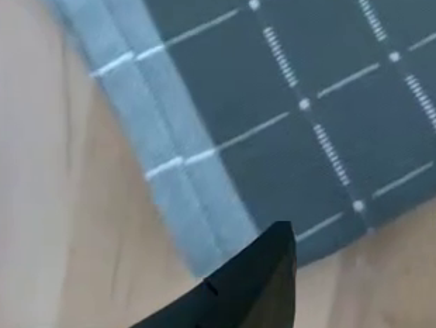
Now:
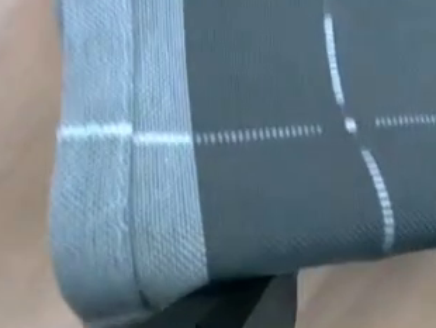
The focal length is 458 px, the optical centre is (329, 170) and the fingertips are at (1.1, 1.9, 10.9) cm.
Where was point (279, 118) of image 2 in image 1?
[260, 116]
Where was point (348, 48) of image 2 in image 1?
[287, 38]
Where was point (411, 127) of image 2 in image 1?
[345, 87]
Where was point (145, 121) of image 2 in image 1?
[187, 149]
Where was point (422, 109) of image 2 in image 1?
[351, 68]
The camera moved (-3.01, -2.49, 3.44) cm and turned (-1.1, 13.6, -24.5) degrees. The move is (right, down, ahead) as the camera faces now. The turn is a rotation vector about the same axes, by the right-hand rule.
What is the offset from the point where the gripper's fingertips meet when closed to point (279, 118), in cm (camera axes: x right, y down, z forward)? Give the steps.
Match in image 1: (260, 116)
Lens distortion: small
Corrected for the turn = (260, 116) rotated by (1.1, -13.6, 24.5) degrees = (179, 55)
Disparity in x = 179 − 279 = -100 px
Pixels from centre = 179 − 329 = -150 px
Depth = (focal length × move right − pixels from centre × move ahead) / disparity = (458 × (-3.01) − (-150) × 3.44) / (-100) = (-1378.58 − (-516)) / (-100) = -862.58 / (-100) = 8.6 cm
Right of the camera = (x − centre x) × depth / focal length = (279 − 329) × 8.6 / 458 = -0.9 cm
Down from the camera = (y − centre y) × depth / focal length = (118 − 170) × 8.6 / 458 = -1.0 cm
From the fingertips = (right, down, depth) − fingertips = (-0.9, -1.0, 8.6) − (1.1, 1.9, 10.9) = (-2.0, -2.9, -2.3) cm
Between the fingers? no
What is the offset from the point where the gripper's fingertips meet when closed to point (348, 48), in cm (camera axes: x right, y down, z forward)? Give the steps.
Match in image 1: (287, 38)
Lens distortion: small
Corrected for the turn = (287, 38) rotated by (1.1, -13.6, 24.5) degrees = (240, -6)
Disparity in x = 240 − 348 = -108 px
Pixels from centre = 240 − 329 = -89 px
Depth = (focal length × move right − pixels from centre × move ahead) / disparity = (458 × (-3.01) − (-89) × 3.44) / (-108) = (-1378.58 − (-306.16)) / (-108) = -1072.42 / (-108) = 9.9 cm
Right of the camera = (x − centre x) × depth / focal length = (348 − 329) × 9.9 / 458 = 0.4 cm
Down from the camera = (y − centre y) × depth / focal length = (48 − 170) × 9.9 / 458 = -2.6 cm
From the fingertips = (right, down, depth) − fingertips = (0.4, -2.6, 9.9) − (1.1, 1.9, 10.9) = (-0.7, -4.5, -1.0) cm
Between the fingers? no
